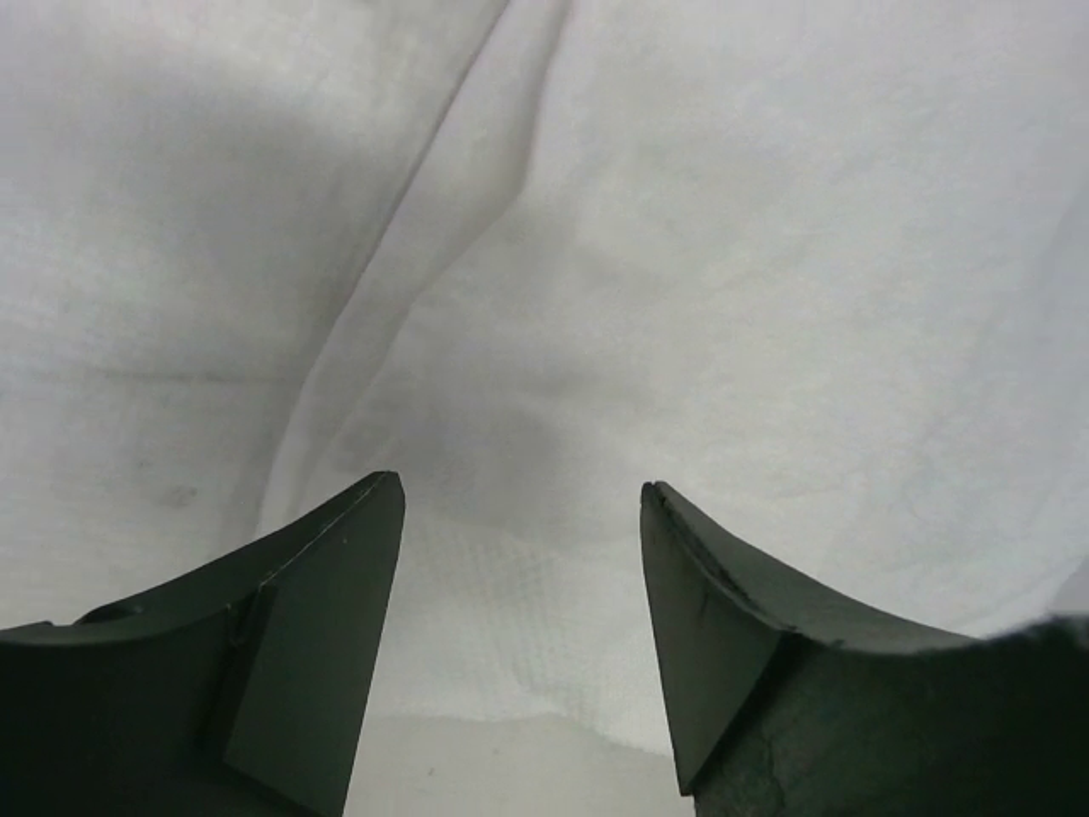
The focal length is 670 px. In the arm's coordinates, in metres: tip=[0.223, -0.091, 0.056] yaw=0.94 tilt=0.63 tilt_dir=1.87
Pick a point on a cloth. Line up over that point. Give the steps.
Cloth: pixel (751, 254)
Going straight down, the gripper lands at: (455, 412)
Offset right in the picture ≈ 0.097 m
Offset up in the picture ≈ 0.039 m
Picture right, in the arm's axes = (cos(yaw), sin(yaw)) = (cos(0.94), sin(0.94)) = (0.590, 0.808)
Picture up, in the arm's axes = (-sin(yaw), cos(yaw)) = (-0.808, 0.590)
Move = offset right * picture right + offset up * picture up = 0.097 * (0.590, 0.808) + 0.039 * (-0.808, 0.590) = (0.026, 0.101) m
Goal = tip + move = (0.223, -0.091) + (0.026, 0.101) = (0.249, 0.010) m
Length of the move = sqrt(0.026^2 + 0.101^2) = 0.104 m
Already lined up (within 0.02 m)? 0.104 >= 0.02, so no
